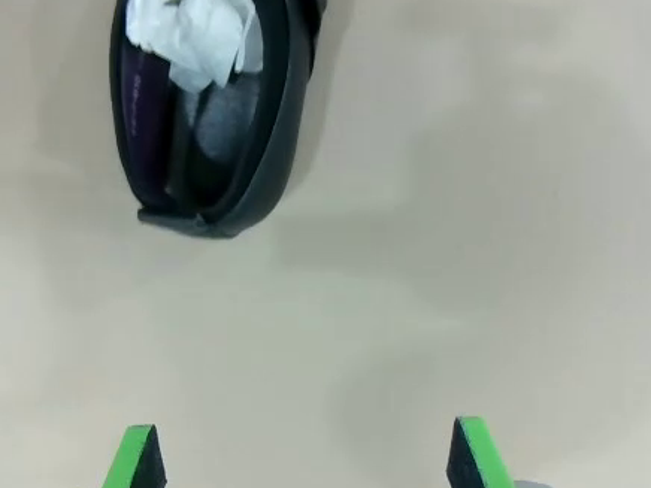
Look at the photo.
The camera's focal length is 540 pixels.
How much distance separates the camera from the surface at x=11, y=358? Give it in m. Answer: I'd estimate 0.339m.
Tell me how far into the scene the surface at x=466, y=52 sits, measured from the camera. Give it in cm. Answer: Its depth is about 26.0cm.
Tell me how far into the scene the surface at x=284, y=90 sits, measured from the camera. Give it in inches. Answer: The depth is 7.9in.
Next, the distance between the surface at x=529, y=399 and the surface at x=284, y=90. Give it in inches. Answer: It comes to 9.3in.
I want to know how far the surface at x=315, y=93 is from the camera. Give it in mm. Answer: Close to 273mm.
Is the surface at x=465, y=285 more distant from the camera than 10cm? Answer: Yes
